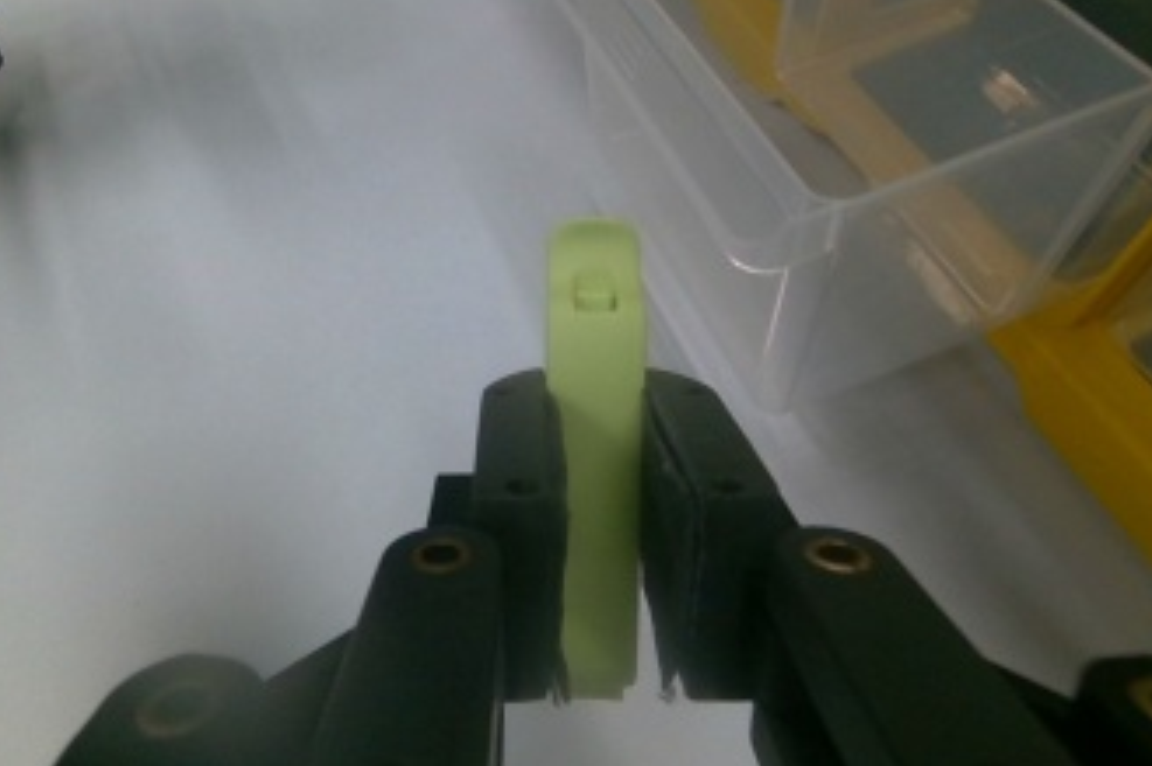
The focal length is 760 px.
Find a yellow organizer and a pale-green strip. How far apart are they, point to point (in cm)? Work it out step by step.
Yellow organizer: at (1136, 358), depth ≈ 18.3 cm
Pale-green strip: at (593, 313), depth ≈ 8.4 cm
Offset across the image ≈ 14.1 cm
Depth offset = 18.3 - 8.4 = 9.9 cm
Straight-line distance = sqrt(offset across the image^2 + depth offset^2) = sqrt(14.1^2 + 9.9^2) = 17.2 cm
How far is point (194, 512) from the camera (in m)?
0.223
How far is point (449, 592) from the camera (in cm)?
6.3
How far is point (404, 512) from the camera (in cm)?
21.5
